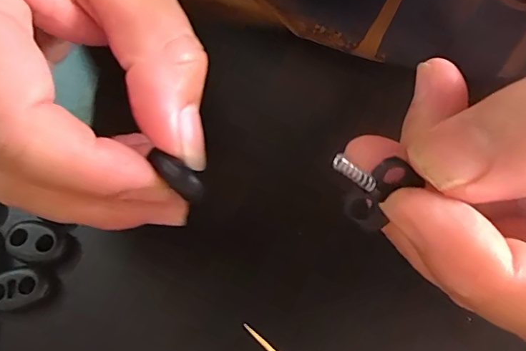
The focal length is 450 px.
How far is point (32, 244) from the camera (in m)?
0.161
